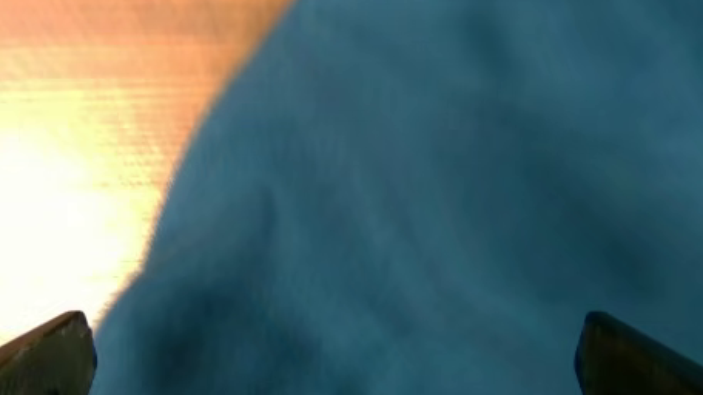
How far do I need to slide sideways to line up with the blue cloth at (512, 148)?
About 0.061 metres to the right.
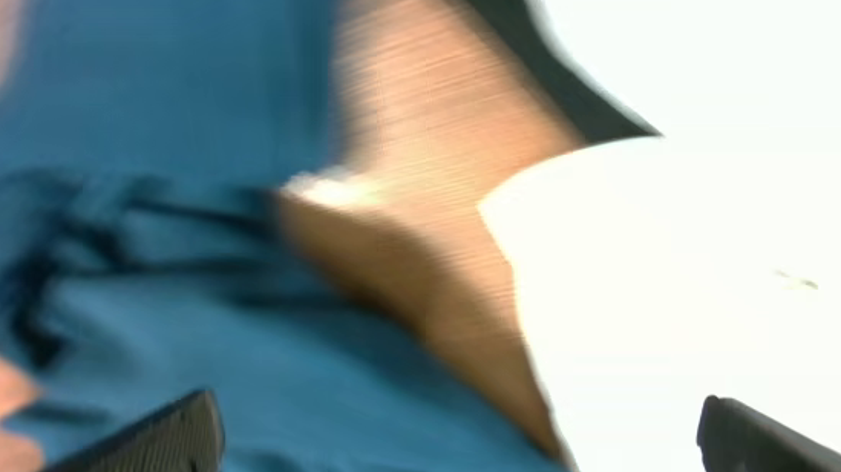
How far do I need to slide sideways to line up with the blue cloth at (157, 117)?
About 0.155 metres to the left.
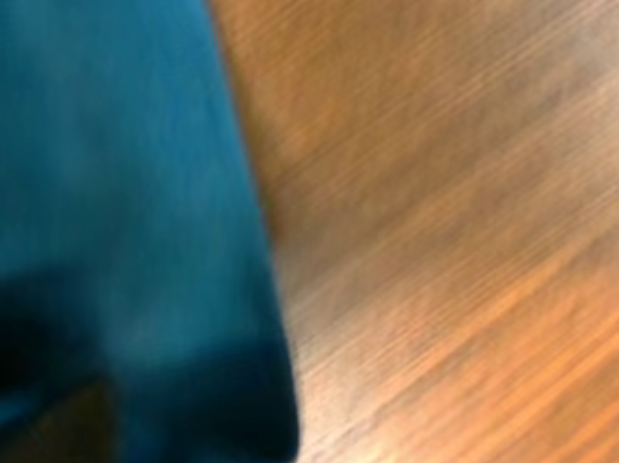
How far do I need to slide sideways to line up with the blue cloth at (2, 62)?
About 0.077 metres to the left.
